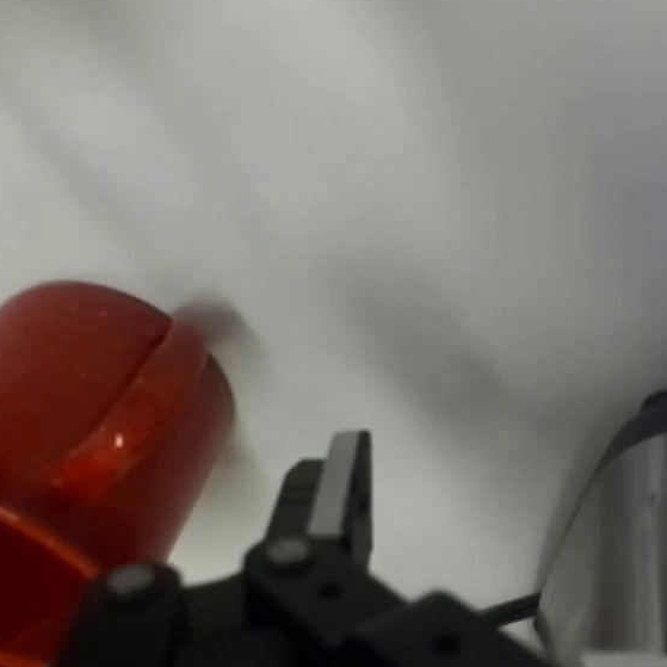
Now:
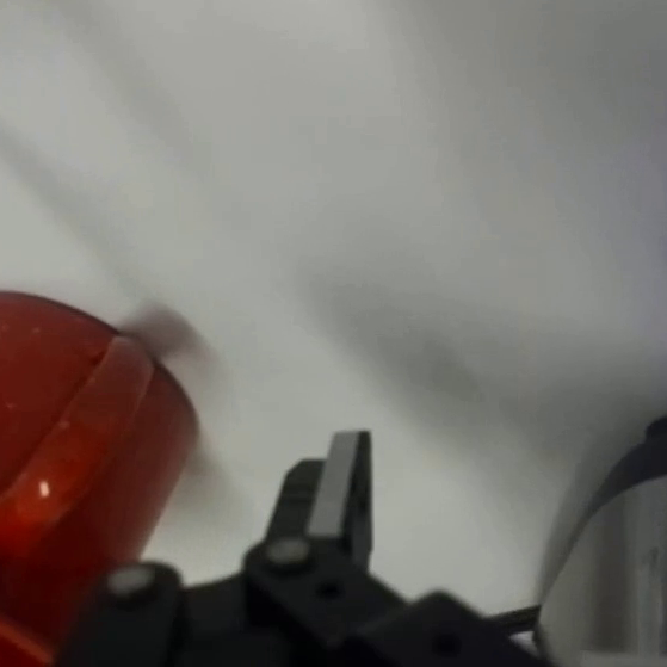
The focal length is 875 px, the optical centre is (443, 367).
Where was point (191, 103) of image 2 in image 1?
[260, 109]
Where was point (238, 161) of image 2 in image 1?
[295, 160]
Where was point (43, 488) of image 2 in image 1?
[118, 440]
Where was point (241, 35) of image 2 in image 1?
[309, 51]
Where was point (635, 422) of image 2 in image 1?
[630, 398]
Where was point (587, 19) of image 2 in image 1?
[594, 38]
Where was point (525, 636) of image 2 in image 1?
[525, 629]
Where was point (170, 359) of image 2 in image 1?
[216, 346]
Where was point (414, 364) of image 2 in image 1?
[436, 346]
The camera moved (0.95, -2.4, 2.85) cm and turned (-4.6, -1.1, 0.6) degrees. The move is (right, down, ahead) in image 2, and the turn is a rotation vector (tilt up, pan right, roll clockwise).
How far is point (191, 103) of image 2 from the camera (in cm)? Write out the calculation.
Same point in image 1: (260, 109)
Lens distortion: small
With the camera's turn undone = (260, 109) rotated by (4.6, 1.1, -0.6) degrees = (270, 34)
Parallax in x = 270 - 191 = 79 px
Pixels from centre = 270 - 443 = -173 px
Depth = (focal length · move right - pixels from centre · move ahead) / parallax = (875 · 0.95 - (-173) · 2.85) / 79 = (831.25 - (-493.05)) / 79 = 1324.3 / 79 = 16.8 cm
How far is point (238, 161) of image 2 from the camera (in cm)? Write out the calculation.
Same point in image 1: (295, 160)
Lens distortion: small
With the camera's turn undone = (295, 160) rotated by (4.6, 1.1, -0.6) degrees = (307, 87)
Parallax in y = 87 - 161 = -74 px
Pixels from centre = 87 - 367 = -280 px
Depth = (focal length · move down - pixels from centre · move ahead) / parallax = (875 · (-2.4) - (-280) · 2.85) / (-74) = (-2100 - (-798)) / (-74) = -1302 / (-74) = 17.6 cm
